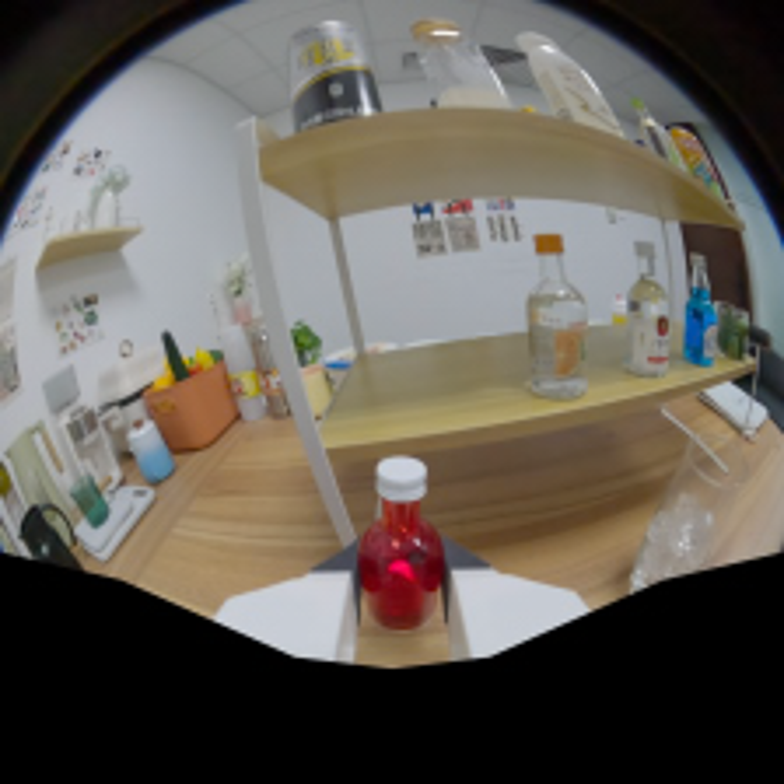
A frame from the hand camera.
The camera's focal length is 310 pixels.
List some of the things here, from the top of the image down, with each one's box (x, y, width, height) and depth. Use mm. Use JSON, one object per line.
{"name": "clear bottle with orange cap", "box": [528, 234, 60, 165], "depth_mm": 144}
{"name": "orange basket", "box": [144, 360, 94, 92], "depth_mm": 514}

